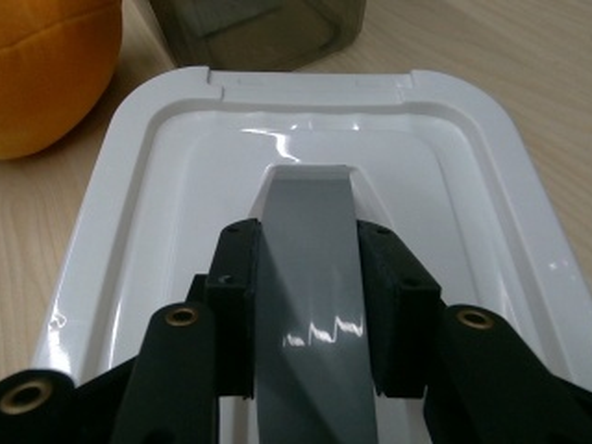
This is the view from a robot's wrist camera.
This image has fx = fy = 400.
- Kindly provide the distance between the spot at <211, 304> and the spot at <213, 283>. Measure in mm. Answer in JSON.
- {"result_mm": 4}
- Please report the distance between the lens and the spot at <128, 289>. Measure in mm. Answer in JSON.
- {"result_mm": 126}
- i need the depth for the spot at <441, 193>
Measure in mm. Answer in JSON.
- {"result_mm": 167}
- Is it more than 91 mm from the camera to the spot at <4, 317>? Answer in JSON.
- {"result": true}
